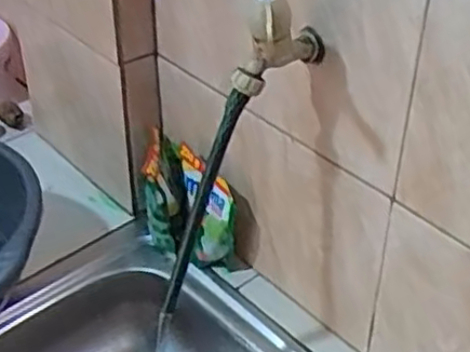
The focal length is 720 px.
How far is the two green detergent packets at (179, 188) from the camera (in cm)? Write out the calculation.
Endpoints: (164, 133), (164, 252)
Physical size ≈ 16.0 cm
Size in the image = 252 - 133 = 119 px
Depth = focal length * physical size / size in the image = 720 * 16.0 / 119 = 96.8 cm
